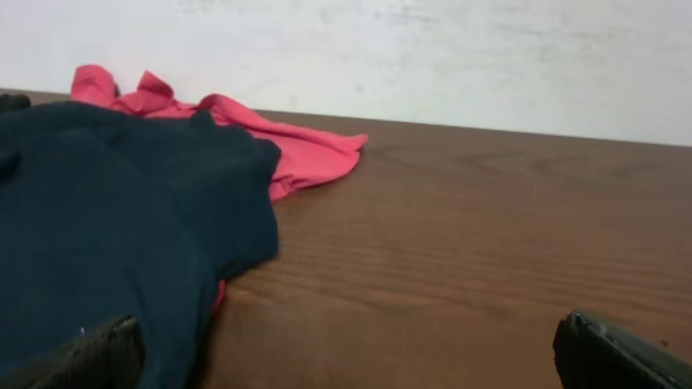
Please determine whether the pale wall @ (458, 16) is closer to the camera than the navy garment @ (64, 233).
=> No
